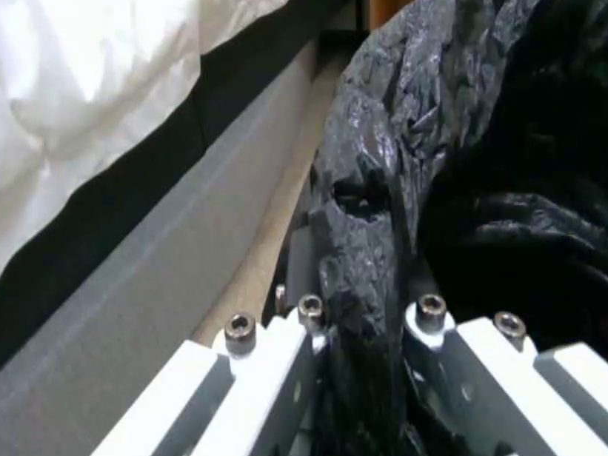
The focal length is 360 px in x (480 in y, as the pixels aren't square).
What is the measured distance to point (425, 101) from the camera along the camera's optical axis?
114 millimetres

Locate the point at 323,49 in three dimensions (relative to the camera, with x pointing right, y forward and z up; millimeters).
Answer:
(76, 1406, 526)

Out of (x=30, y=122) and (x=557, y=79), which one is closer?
(x=557, y=79)

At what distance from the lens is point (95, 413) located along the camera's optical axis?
44.7cm

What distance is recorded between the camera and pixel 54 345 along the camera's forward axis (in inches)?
15.50

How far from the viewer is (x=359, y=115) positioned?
0.377 ft

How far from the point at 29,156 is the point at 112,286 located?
0.16 m

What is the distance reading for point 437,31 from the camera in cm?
12.1

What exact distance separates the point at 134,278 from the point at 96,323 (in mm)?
60

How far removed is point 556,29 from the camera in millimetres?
148

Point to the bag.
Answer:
(405, 143)

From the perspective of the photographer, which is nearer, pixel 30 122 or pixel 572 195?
pixel 572 195

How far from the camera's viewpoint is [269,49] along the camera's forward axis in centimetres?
72.7

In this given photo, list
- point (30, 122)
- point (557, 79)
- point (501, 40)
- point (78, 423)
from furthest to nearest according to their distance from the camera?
1. point (78, 423)
2. point (30, 122)
3. point (557, 79)
4. point (501, 40)

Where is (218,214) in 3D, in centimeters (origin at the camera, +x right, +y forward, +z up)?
(-14.5, 61.6, 1.8)

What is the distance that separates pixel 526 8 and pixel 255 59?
61.0 cm

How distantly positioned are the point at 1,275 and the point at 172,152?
0.23 meters

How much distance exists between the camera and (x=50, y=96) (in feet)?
1.07
